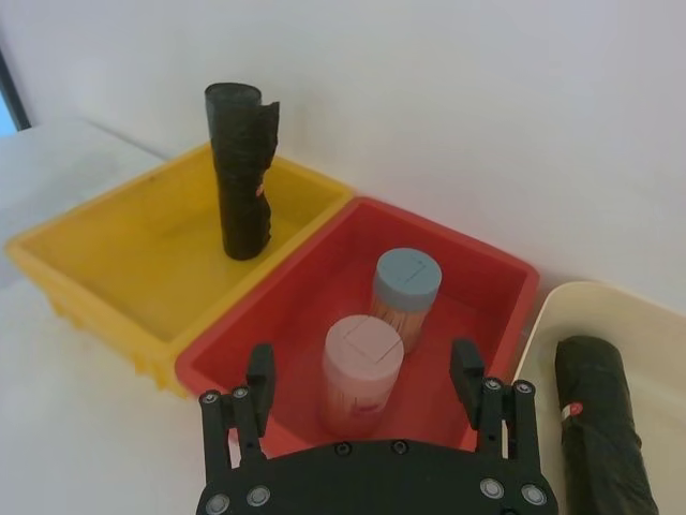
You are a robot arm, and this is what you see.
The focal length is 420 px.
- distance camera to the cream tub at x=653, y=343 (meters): 0.34
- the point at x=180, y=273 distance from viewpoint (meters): 0.40
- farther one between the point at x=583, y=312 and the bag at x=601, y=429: point at x=583, y=312
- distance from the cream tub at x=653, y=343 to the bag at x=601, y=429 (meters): 0.10
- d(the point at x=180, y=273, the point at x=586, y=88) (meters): 0.37
